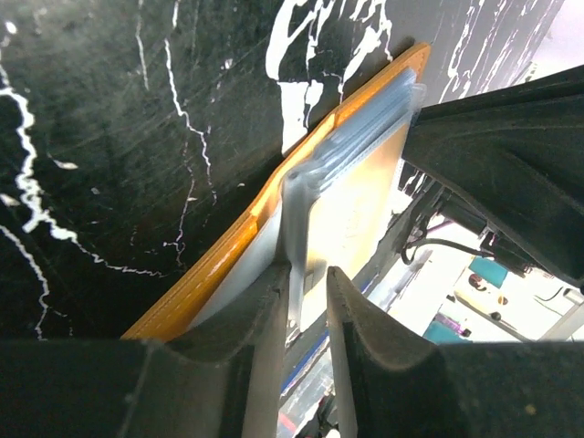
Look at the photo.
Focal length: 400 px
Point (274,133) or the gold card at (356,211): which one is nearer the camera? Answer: Point (274,133) is closer to the camera.
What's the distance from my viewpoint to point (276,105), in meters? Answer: Close to 0.093 meters.
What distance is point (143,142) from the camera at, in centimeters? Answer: The depth is 6.8 centimeters.
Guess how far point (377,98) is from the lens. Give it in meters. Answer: 0.130 meters, roughly.
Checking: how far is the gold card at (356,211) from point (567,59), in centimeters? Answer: My estimate is 58.4 centimeters.
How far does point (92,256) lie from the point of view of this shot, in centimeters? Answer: Close to 7.3 centimeters.
